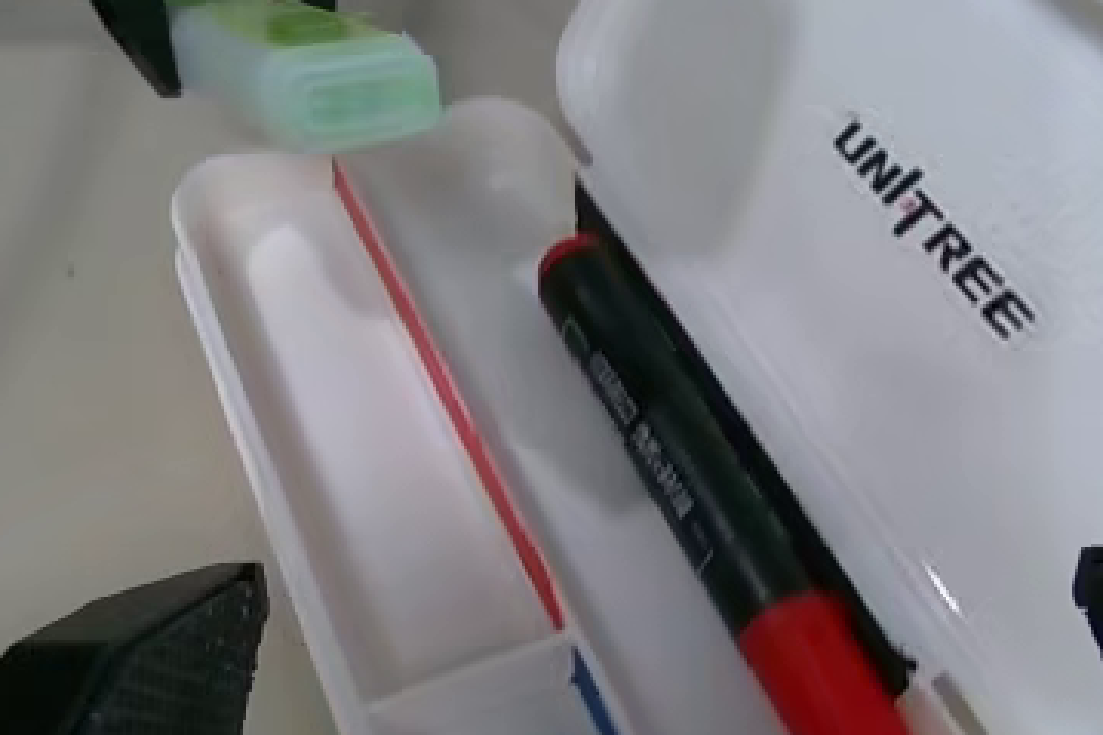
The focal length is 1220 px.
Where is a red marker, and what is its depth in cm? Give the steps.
Location: (794, 628)
Edges: (682, 543), (761, 495)
Apparent size = √((761 - 682)² + (543 - 495)²) = 92 px
Actual size ≈ 1.6 cm
Distance = focal length × actual size / apparent size = 1220 × 1.6 / 92 = 21.2 cm
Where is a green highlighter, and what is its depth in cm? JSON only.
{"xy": [324, 81], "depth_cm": 18.1}
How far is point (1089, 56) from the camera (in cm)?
17.0
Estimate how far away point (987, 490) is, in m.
0.19
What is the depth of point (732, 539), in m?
0.20
